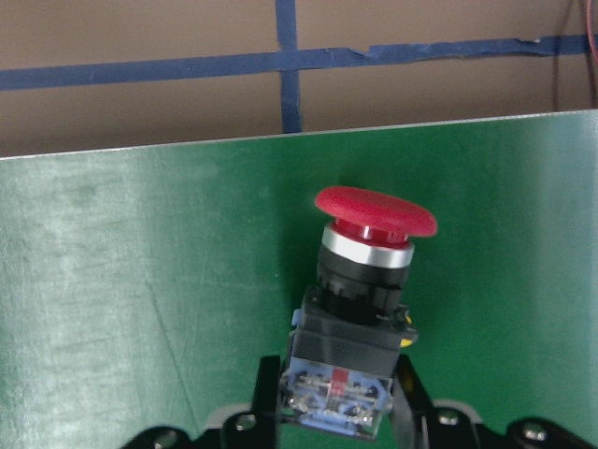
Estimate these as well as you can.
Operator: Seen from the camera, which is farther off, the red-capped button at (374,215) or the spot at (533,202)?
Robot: the spot at (533,202)
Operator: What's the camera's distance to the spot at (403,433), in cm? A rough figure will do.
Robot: approx. 13 cm
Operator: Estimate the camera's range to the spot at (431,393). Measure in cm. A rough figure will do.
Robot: approx. 18 cm
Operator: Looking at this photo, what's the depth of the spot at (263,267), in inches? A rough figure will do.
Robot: approx. 7 in
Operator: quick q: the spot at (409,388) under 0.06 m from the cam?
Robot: no
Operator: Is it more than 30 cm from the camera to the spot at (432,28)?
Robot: no
